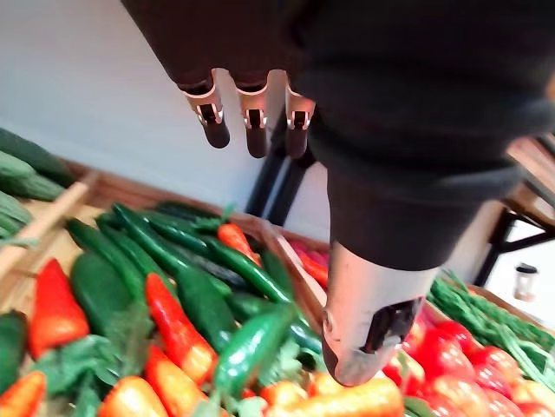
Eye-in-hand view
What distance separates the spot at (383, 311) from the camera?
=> 8.0cm or so.
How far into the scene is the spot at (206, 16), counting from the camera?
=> 6.3cm.
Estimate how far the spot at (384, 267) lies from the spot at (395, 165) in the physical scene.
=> Just about 3.0cm.
